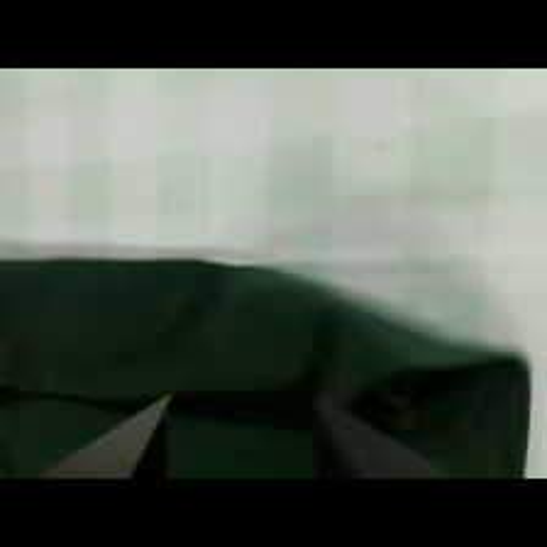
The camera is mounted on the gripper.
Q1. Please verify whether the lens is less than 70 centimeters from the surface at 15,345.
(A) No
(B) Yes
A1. B

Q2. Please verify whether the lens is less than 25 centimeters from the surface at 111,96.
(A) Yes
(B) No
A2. B

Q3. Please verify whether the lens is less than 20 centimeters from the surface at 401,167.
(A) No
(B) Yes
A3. A

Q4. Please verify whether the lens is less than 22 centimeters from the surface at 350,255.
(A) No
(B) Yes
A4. A

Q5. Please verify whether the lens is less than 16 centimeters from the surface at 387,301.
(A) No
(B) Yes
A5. A

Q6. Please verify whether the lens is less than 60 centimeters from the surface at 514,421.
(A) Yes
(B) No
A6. A

